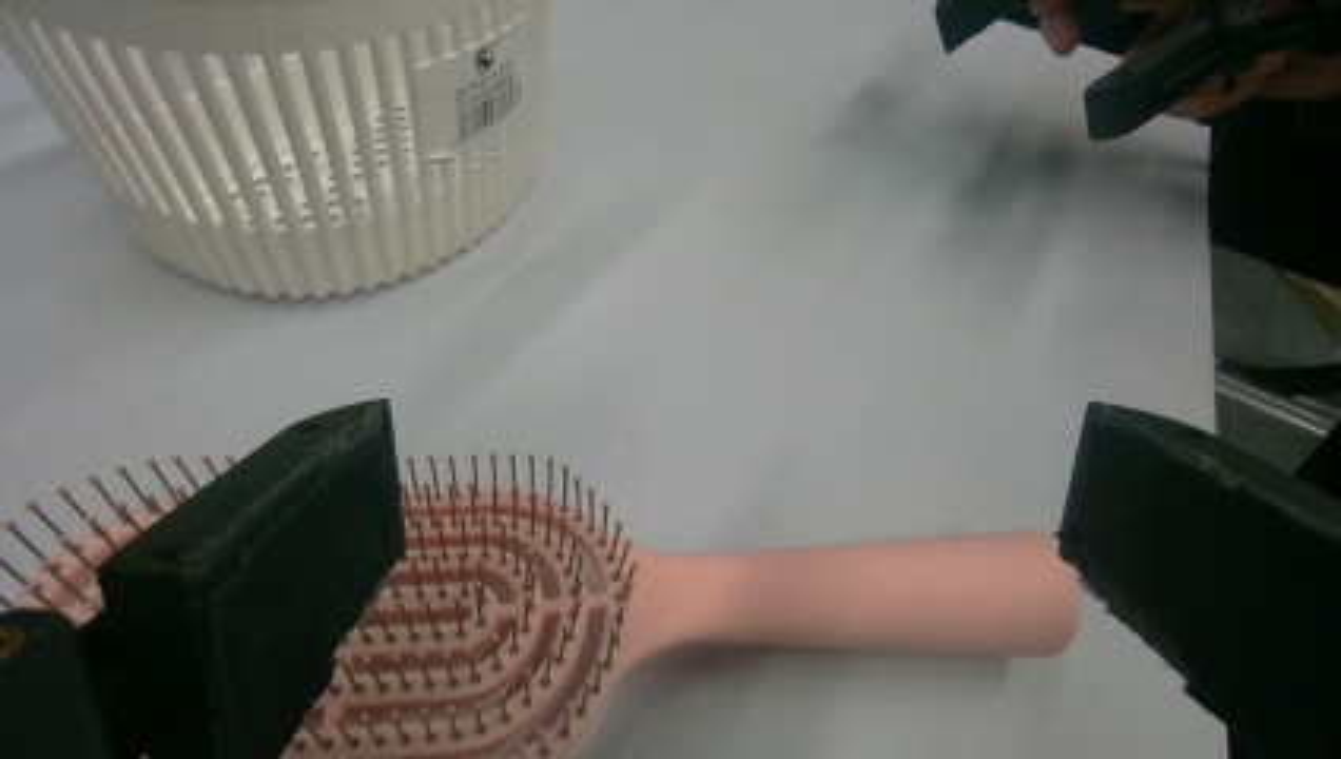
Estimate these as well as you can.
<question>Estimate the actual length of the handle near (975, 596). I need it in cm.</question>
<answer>10.4 centimeters.</answer>
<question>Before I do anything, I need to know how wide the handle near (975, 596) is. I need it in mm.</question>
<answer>I'd estimate 23 millimeters.</answer>
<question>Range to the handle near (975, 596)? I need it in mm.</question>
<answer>Around 160 millimeters.</answer>
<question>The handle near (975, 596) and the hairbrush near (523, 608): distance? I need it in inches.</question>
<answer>4.1 inches</answer>
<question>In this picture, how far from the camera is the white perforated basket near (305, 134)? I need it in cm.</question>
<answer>About 17.5 centimeters.</answer>
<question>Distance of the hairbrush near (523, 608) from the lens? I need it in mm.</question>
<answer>Approximately 154 millimeters.</answer>
